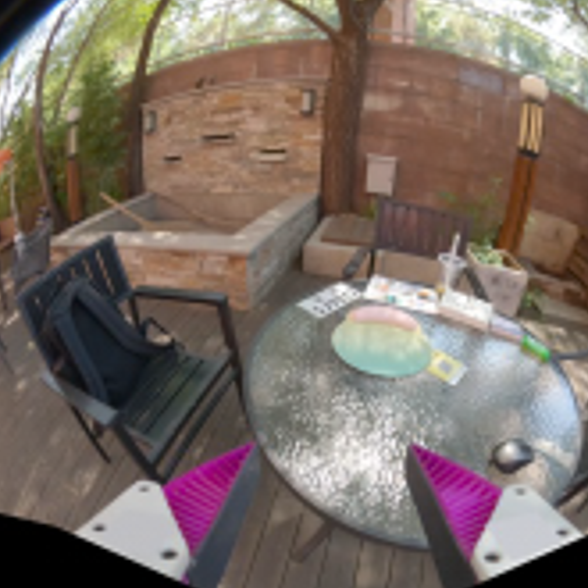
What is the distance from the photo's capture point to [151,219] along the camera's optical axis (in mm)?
4067

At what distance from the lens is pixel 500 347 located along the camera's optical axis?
2.174 ft

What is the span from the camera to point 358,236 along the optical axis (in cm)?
278.9

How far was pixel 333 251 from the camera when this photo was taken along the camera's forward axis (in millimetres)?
2582

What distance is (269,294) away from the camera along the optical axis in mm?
2396

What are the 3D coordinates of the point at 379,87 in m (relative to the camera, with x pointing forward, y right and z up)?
(2.884, 0.868, 2.418)

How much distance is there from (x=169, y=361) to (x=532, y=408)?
1150 mm

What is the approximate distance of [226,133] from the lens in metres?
3.391

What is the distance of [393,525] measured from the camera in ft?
1.049

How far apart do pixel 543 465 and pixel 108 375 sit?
1.180 m

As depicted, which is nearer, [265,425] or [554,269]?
[265,425]

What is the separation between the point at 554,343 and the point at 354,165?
111.18 inches

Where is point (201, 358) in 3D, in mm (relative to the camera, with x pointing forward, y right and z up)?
(1114, -350, -229)

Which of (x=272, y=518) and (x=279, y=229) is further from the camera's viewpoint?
(x=279, y=229)

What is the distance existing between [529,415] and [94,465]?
1666mm

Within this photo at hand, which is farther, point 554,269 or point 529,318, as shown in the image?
point 554,269

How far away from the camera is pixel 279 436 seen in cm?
47.2

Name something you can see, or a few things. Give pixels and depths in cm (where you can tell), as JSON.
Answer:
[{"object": "dark patio chair", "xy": [119, 347], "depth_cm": 95.2}, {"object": "brick wall", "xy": [432, 133], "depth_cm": 296.4}, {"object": "stone planter", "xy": [219, 229]}, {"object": "tree trunk", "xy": [347, 98], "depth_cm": 282.0}, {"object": "round glass-topped table", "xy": [361, 436]}, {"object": "pale cup", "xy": [450, 269], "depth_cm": 84.7}]
